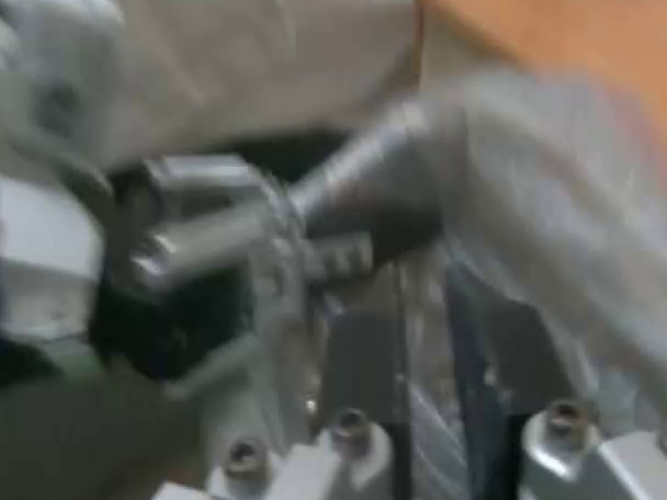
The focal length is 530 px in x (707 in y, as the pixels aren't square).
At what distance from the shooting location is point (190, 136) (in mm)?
344

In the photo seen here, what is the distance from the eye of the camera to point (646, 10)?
0.49 m

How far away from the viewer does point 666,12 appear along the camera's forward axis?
1.594 feet

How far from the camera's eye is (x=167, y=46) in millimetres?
372

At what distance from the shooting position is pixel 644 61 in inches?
16.41

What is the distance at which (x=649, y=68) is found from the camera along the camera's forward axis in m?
0.41

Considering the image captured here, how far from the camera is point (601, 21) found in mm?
472

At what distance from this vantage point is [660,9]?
1.608 feet
